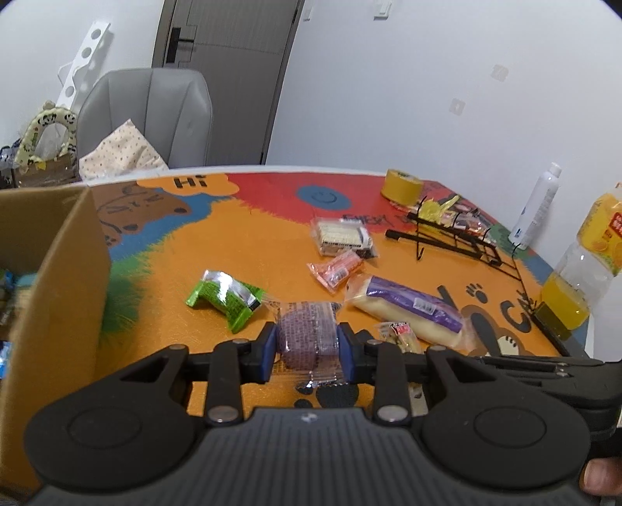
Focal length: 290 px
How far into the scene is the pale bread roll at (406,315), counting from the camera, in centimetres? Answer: 26.4 cm
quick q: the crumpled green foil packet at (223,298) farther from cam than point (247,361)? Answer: yes
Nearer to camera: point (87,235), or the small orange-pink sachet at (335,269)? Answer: point (87,235)
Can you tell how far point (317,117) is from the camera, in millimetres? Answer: 1451 mm
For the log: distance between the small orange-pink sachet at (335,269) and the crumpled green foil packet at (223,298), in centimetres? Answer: 12.4 cm
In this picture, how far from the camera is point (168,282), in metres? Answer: 0.254 m
